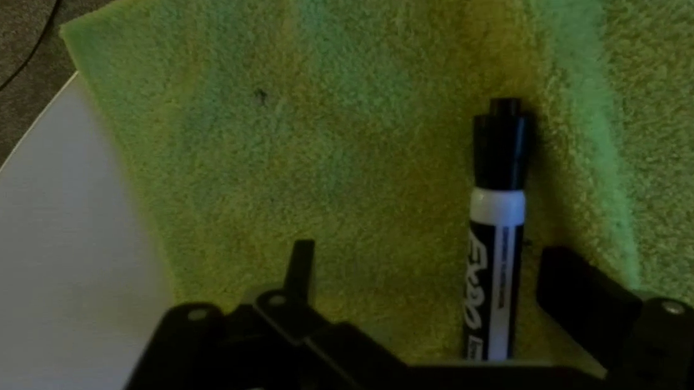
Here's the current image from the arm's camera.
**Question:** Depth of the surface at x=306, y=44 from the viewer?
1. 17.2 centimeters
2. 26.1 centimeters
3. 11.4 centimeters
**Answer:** 1.

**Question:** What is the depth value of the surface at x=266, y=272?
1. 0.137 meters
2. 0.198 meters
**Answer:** 2.

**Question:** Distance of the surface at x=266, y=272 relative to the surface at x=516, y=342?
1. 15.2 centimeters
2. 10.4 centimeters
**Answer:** 2.

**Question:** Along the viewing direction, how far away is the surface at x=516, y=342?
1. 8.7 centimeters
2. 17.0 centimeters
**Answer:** 2.

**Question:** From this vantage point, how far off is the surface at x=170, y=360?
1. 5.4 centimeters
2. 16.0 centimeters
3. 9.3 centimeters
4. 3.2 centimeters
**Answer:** 3.

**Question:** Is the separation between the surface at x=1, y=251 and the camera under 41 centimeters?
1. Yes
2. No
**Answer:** 1.

